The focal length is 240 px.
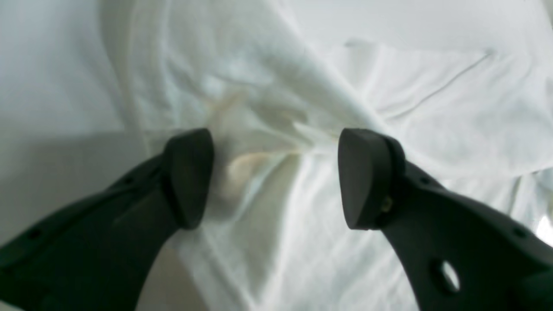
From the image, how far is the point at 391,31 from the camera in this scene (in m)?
0.167

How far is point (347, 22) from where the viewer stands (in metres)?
0.152

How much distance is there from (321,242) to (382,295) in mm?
61

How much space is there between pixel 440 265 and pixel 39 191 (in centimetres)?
14.0

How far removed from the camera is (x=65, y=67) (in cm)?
8.9

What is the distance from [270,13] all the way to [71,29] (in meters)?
0.086

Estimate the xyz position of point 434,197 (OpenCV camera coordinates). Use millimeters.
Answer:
(43, 11, 65)

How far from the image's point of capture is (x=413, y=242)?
0.073 metres

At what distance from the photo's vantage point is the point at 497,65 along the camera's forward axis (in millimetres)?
219

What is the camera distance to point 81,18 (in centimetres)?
9.0

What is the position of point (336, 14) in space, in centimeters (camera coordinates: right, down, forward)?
(3.5, -9.1, 14.9)

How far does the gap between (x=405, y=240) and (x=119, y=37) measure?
5.27 inches

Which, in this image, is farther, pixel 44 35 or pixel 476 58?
pixel 476 58

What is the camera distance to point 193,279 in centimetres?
10.2

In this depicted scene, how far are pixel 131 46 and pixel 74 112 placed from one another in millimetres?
35

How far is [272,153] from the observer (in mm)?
126

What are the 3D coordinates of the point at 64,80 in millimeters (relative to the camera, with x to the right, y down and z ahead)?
(-83, -30, 89)

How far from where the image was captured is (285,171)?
12.8 cm

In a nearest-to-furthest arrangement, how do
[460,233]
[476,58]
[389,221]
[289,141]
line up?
[460,233]
[389,221]
[289,141]
[476,58]

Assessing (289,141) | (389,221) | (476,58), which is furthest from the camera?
(476,58)

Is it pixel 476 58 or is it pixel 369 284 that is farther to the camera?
pixel 476 58

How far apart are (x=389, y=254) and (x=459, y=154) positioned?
108mm
